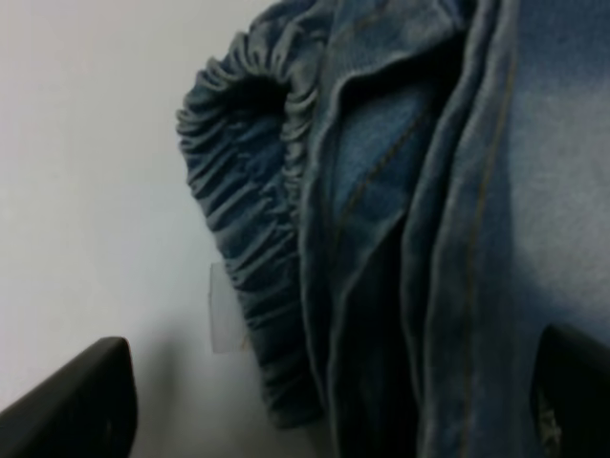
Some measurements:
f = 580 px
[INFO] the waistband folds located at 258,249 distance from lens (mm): 161
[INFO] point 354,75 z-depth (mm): 139
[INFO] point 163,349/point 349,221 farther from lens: point 163,349
